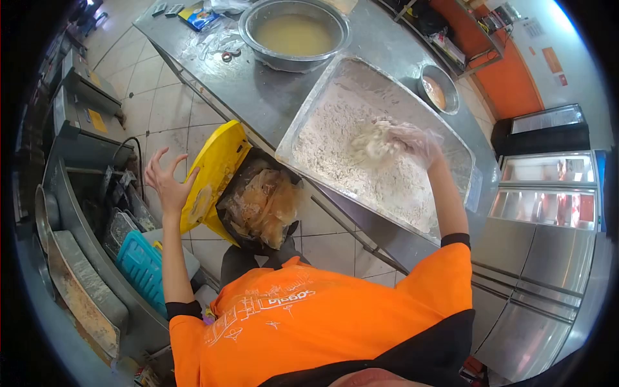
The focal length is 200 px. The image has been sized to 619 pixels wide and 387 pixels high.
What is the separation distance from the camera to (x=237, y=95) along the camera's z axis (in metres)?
0.466

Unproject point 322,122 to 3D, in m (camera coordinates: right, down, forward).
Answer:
(0.015, -0.190, 0.498)

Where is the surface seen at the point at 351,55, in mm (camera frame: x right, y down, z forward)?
(84, -332, 384)

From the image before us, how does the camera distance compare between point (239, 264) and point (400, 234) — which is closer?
point (400, 234)

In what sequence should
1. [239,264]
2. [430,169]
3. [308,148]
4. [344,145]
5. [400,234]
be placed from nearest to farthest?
[430,169] < [308,148] < [344,145] < [400,234] < [239,264]

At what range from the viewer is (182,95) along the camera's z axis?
1045 millimetres

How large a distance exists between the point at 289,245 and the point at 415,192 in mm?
512

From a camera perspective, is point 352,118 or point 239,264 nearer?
point 352,118

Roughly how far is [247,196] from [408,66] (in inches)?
33.30

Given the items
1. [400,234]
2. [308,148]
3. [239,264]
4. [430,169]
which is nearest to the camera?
[430,169]

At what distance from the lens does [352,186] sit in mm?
477

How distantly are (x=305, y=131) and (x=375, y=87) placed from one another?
0.231 metres

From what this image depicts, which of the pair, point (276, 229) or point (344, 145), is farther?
point (276, 229)

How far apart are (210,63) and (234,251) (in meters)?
0.740

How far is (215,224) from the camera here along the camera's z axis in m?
0.894

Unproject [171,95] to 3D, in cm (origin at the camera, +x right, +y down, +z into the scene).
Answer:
(-106.2, -72.4, 102.4)

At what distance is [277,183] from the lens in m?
0.808

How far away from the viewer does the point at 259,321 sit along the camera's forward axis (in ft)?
0.737

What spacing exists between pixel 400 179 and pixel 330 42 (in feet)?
1.618

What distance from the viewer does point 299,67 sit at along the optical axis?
0.450m

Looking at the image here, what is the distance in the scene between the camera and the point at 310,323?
22.0cm

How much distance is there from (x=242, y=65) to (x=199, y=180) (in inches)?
13.84

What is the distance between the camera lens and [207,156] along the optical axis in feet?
1.490
